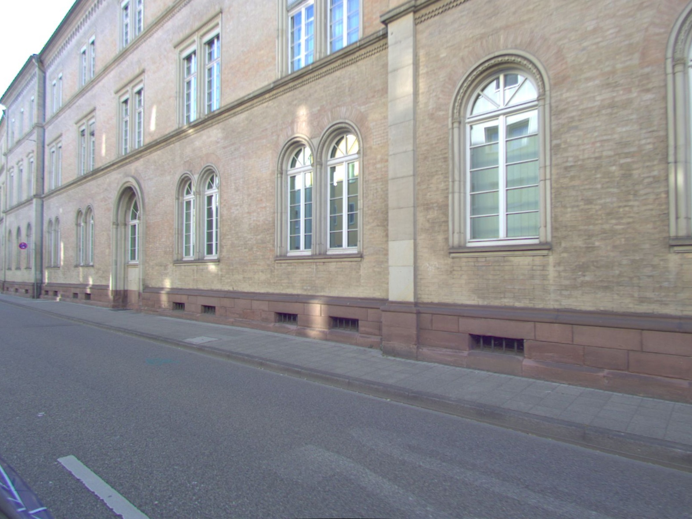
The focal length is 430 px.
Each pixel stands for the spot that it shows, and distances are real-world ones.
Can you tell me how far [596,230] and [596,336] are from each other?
1.30 meters

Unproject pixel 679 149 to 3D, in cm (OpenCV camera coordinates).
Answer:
(382, -122, 495)

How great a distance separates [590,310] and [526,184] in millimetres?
2208

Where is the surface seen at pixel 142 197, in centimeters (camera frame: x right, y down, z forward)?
(-746, -222, 1583)

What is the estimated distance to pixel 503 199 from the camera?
7109 millimetres

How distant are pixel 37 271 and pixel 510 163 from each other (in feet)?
92.6

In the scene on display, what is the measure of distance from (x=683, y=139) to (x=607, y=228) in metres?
1.21

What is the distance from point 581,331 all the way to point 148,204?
47.5ft

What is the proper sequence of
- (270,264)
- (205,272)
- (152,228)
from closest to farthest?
(270,264)
(205,272)
(152,228)

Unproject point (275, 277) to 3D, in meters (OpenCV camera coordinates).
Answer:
(-1.71, 0.44, 10.45)

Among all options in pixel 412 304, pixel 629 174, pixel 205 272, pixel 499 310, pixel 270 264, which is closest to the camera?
pixel 629 174

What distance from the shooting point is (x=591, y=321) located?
5435 millimetres

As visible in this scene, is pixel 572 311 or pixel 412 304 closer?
pixel 572 311

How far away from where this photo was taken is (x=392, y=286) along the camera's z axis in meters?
8.08

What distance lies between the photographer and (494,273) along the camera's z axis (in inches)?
253

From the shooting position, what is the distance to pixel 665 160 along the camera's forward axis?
5030 millimetres

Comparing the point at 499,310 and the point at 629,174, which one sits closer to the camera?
the point at 629,174

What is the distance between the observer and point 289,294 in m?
10.1

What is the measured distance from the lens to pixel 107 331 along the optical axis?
12.1 metres

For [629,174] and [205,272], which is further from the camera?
[205,272]

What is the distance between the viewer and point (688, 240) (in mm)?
4856

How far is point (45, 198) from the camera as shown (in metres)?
25.0

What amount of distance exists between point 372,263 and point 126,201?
13.4 meters
